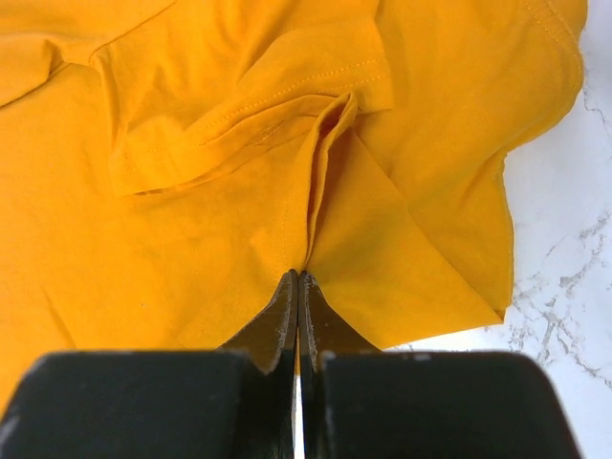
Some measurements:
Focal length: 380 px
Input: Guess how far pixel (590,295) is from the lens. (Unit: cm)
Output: ~18 centimeters
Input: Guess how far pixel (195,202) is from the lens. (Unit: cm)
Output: ~21 centimeters
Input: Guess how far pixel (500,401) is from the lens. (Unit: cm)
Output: ~3 centimeters
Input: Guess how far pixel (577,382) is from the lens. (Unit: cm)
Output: ~18 centimeters
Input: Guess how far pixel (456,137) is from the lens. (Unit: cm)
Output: ~18 centimeters
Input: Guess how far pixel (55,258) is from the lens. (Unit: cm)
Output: ~23 centimeters
